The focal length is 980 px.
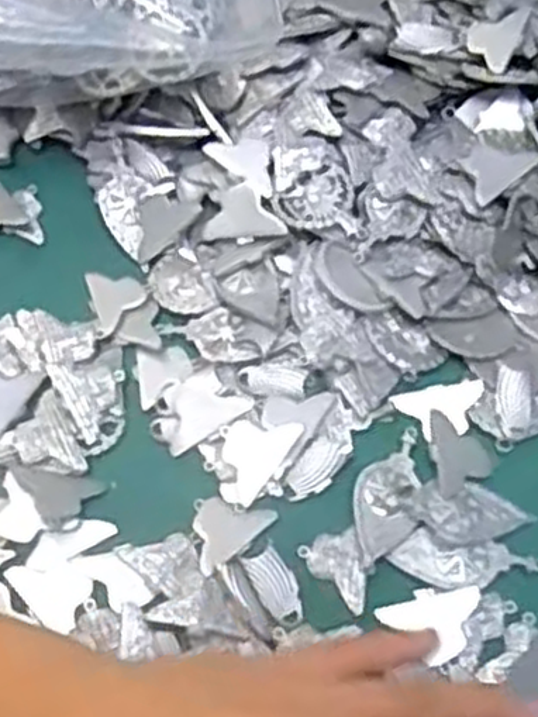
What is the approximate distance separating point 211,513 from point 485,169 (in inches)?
6.99

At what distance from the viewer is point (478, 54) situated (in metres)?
0.423

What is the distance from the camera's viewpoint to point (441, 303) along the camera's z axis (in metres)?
0.404

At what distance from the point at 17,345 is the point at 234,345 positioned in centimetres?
9.1

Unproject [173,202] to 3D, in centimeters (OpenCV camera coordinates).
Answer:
(-4.2, -7.0, 42.9)

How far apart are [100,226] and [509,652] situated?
23.7cm

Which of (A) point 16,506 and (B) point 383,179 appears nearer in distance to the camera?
(A) point 16,506

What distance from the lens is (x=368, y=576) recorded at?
37.1cm

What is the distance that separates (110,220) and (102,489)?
121 mm

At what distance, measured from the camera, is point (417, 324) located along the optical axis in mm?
411

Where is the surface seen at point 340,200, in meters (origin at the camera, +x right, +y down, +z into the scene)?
(0.030, -0.067, 0.411)

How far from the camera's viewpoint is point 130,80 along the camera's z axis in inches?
16.09

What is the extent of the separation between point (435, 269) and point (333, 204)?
1.98 inches

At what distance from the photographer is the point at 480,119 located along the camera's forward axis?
0.430 meters

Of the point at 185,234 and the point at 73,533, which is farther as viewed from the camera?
the point at 185,234

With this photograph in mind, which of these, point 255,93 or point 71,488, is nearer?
point 71,488

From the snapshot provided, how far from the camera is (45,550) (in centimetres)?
36.6

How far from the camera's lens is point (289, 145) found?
41.6 centimetres

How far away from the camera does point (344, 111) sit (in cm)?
41.8

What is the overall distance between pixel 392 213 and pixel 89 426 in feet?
0.503

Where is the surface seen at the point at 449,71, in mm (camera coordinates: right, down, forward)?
(78, -125, 424)
